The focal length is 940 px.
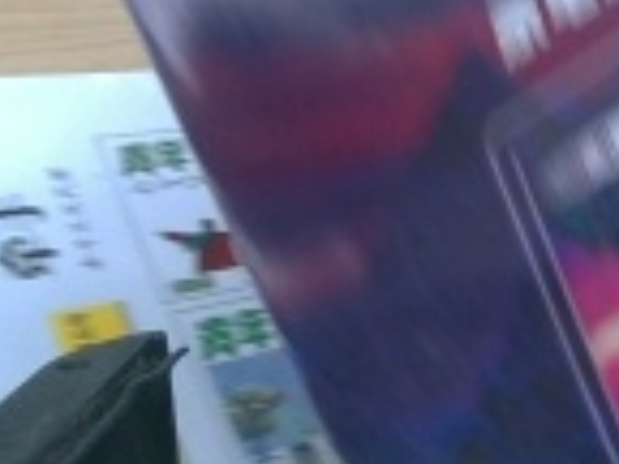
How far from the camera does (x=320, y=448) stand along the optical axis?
12.6 cm

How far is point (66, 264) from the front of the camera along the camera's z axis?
0.14 metres

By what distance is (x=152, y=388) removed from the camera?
91 mm

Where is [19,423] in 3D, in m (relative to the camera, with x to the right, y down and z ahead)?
(-0.023, 0.016, 0.079)

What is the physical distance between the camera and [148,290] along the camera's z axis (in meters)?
0.14

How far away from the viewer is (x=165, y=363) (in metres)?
0.10

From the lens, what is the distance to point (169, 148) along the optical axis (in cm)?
15.9

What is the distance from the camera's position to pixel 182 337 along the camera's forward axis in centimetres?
13.5

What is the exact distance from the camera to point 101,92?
0.539ft

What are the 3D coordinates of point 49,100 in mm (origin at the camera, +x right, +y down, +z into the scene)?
(-41, -20, 160)

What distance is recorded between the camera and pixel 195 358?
0.13 metres
